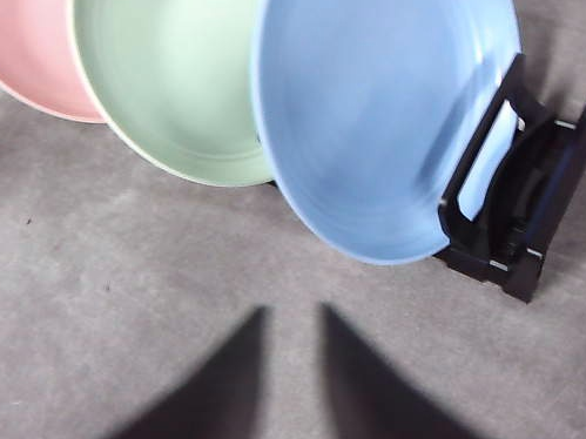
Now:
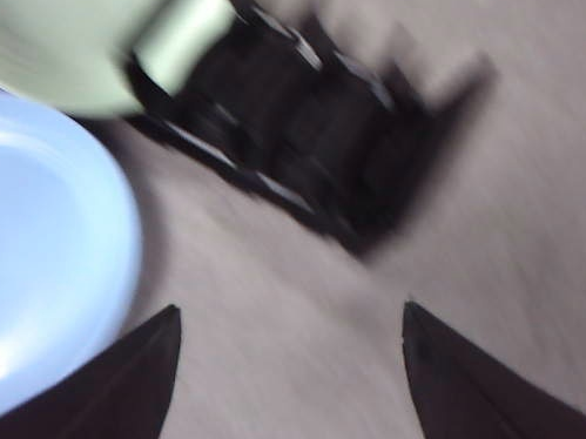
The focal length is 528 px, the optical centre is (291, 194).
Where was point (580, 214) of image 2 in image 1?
out of view
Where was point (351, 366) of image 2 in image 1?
[520, 411]
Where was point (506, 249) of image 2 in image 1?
out of view
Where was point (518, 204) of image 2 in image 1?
out of view
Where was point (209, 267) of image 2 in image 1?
[361, 312]
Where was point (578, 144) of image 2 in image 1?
out of view
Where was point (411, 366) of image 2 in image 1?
on the gripper
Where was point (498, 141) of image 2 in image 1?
out of view
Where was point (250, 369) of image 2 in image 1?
hidden
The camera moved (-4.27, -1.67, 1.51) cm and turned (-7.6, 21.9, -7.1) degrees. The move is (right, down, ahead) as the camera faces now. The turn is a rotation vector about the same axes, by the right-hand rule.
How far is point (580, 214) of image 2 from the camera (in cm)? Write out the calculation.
In image 1: out of view, so can't triangulate
Estimated depth ≈ 35.6 cm
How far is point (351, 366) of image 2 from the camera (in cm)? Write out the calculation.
In image 1: (520, 411)
Lens distortion: small
Without the rotation = (520, 411) rotated by (7.6, -21.9, 7.1) degrees = (280, 332)
Disparity in x = 280 - 351 = -71 px
Pixels from centre = 280 - 291 = -11 px
Depth = (focal length × move right - pixels from centre × move ahead) / disparity = (528 × (-4.27) - (-11) × 1.51) / (-71) = (-2254.56 - (-16.61)) / (-71) = -2237.95 / (-71) = 31.5 cm
